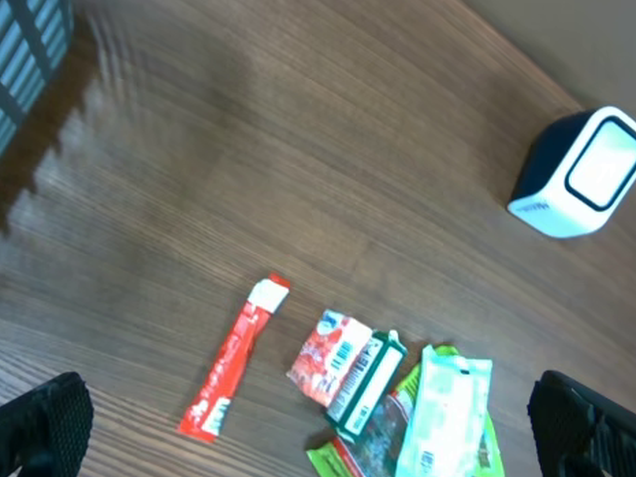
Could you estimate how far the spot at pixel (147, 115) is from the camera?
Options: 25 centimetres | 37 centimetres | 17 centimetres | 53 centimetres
37 centimetres
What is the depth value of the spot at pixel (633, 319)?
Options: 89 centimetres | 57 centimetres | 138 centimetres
57 centimetres
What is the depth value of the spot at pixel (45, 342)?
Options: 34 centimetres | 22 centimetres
34 centimetres
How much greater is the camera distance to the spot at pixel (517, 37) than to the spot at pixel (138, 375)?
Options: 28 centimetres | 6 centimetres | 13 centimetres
13 centimetres
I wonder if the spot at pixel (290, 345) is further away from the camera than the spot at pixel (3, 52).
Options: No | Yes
Yes
